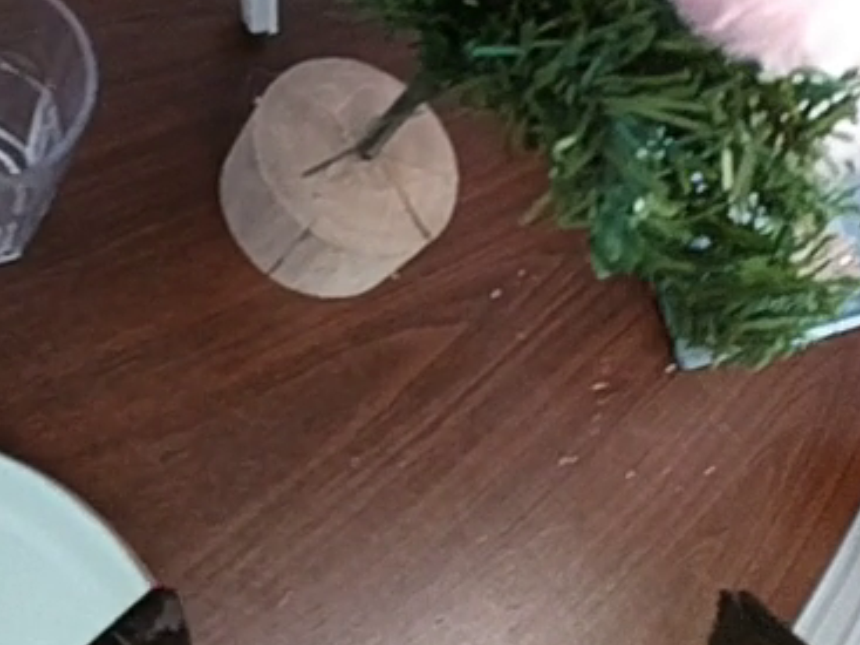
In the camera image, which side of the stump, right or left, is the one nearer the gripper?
right
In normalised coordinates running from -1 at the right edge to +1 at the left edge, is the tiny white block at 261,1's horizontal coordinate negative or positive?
positive
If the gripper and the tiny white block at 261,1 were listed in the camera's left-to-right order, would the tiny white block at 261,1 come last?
no
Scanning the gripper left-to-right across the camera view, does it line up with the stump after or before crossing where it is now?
before
